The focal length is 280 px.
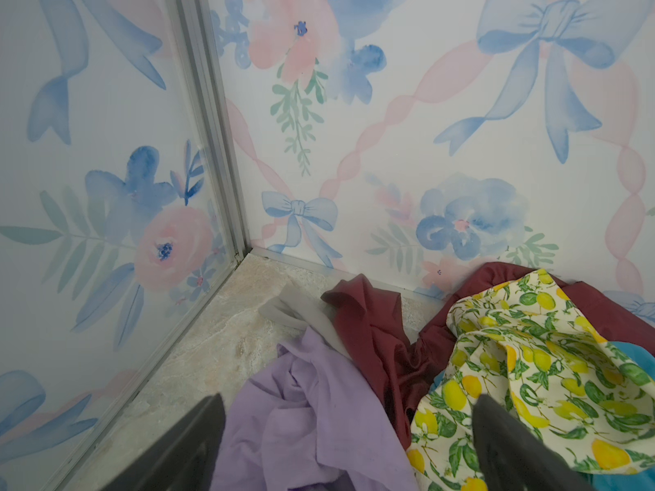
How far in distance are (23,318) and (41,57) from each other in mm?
216

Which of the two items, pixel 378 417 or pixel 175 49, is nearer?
pixel 378 417

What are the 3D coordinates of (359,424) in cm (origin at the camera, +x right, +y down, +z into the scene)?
(2.8, 14.6, 23.4)

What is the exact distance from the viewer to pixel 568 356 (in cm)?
26.2

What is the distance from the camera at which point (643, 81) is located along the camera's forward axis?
25.6 cm

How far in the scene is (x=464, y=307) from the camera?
37.1 centimetres

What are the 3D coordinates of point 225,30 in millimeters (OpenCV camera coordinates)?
(-127, -255, 365)

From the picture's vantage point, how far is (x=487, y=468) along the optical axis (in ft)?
0.26

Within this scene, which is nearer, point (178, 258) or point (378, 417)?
point (378, 417)

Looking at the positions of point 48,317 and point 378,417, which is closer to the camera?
point 378,417

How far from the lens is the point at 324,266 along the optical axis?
1.772 ft

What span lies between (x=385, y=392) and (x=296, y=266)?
31.5cm

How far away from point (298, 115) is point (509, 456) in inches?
16.07

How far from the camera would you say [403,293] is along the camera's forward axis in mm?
498

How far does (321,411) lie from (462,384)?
0.14 metres

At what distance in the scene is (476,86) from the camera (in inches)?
12.08

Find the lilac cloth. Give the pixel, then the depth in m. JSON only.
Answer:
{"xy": [301, 408], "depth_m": 0.283}

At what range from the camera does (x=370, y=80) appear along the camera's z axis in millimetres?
341
